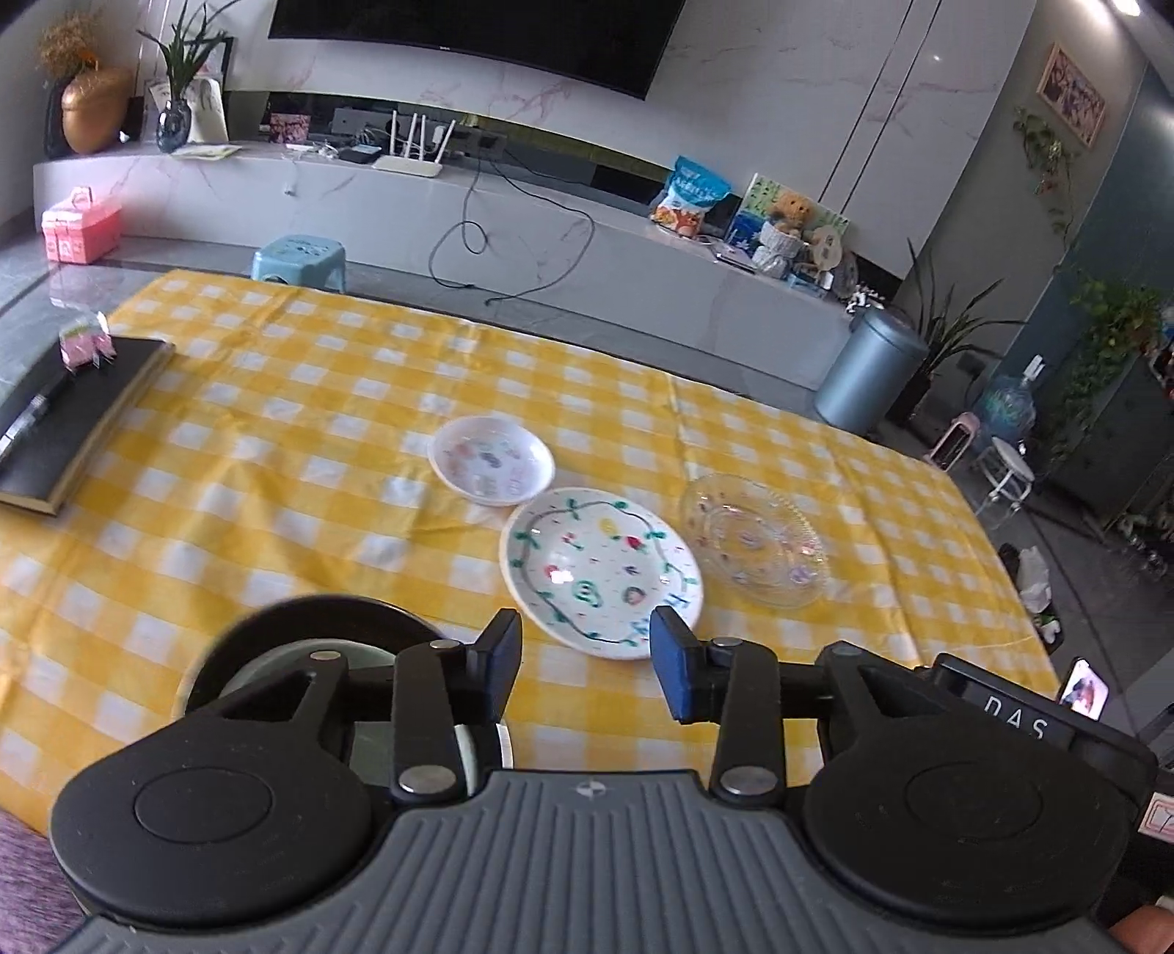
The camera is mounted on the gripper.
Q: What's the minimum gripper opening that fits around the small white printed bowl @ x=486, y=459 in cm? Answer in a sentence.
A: The span of the small white printed bowl @ x=486, y=459 from edge to edge is 9.5cm.
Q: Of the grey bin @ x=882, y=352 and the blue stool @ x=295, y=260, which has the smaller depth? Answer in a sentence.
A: For the grey bin @ x=882, y=352 versus the blue stool @ x=295, y=260, closer to the camera is the blue stool.
